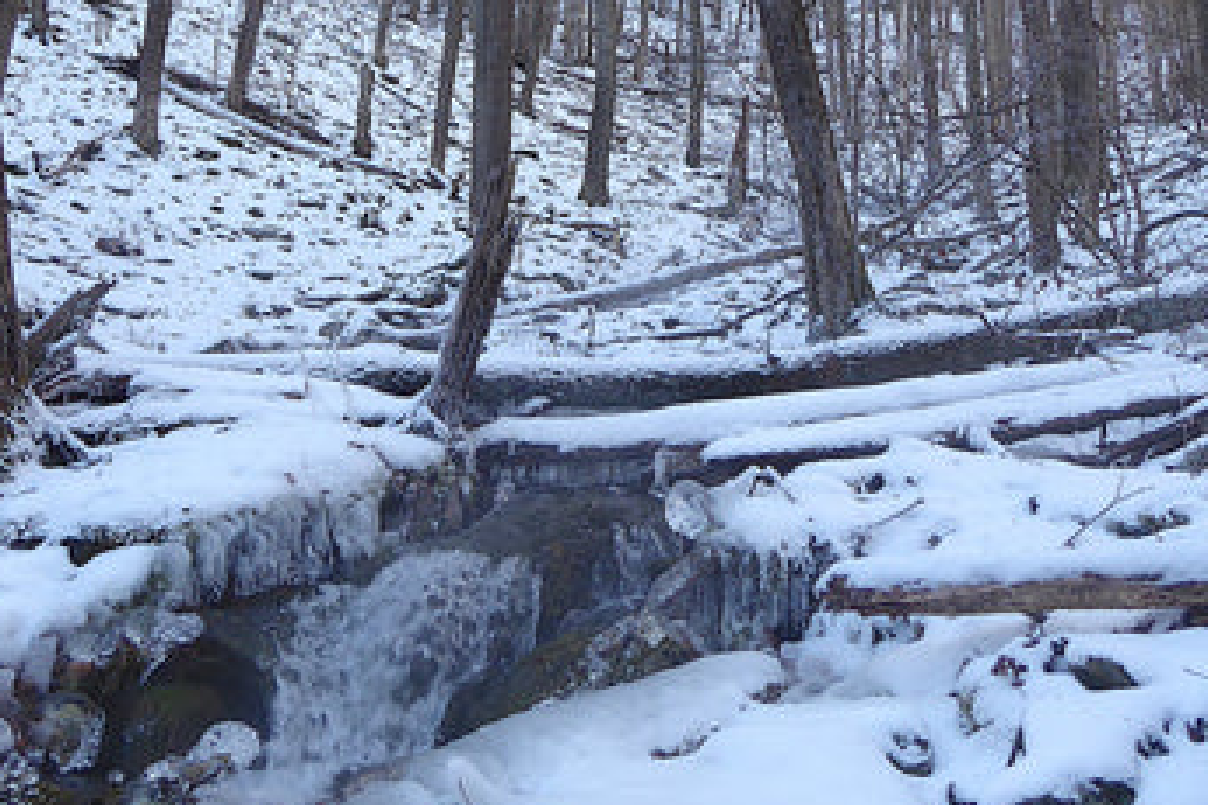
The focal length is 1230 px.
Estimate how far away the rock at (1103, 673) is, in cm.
319.6
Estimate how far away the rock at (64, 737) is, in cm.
379.7
